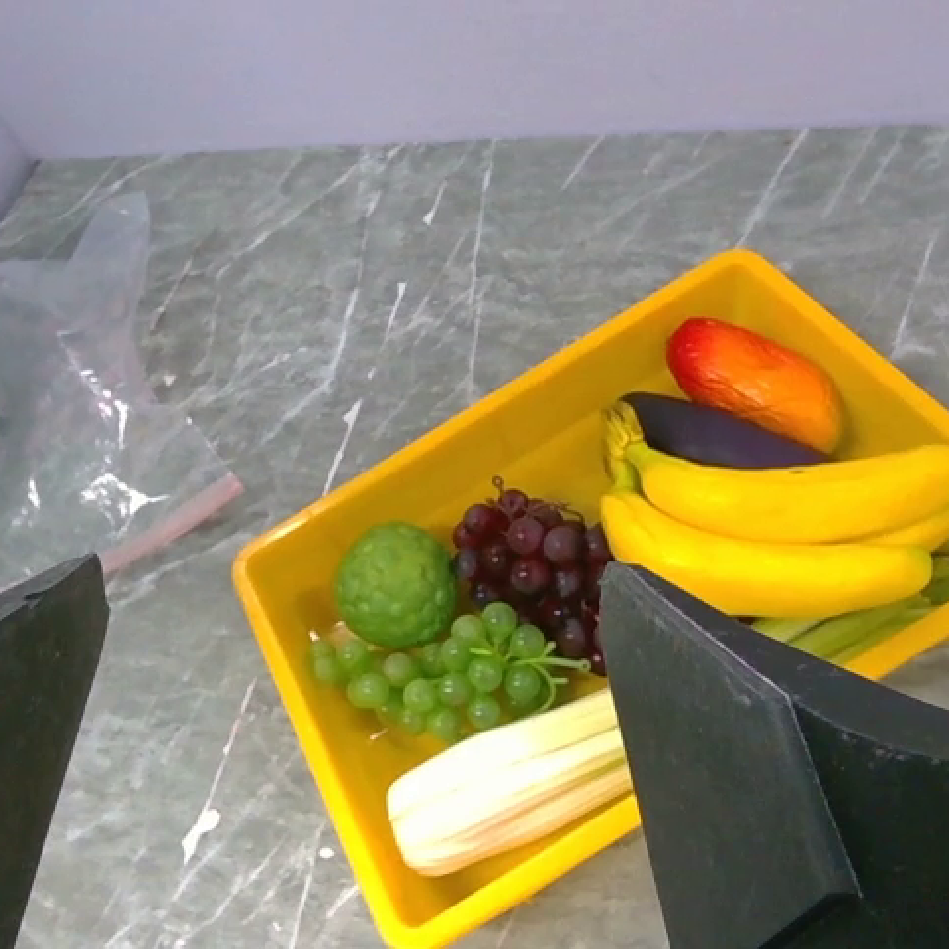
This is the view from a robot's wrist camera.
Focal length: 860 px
Q: Quick sanity check: is the yellow tray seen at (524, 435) closer than 20 cm to the end effector tips? Format: JSON
A: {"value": false}
